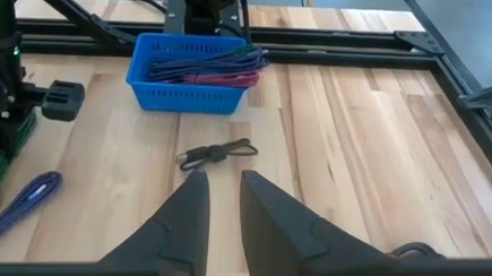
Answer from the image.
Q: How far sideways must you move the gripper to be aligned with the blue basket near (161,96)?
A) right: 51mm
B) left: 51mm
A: B
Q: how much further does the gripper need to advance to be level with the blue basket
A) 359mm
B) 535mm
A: A
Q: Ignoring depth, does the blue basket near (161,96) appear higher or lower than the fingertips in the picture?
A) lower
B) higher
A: B
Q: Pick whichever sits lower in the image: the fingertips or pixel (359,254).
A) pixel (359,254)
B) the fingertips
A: A
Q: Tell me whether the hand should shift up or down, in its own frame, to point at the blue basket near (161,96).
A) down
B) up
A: A
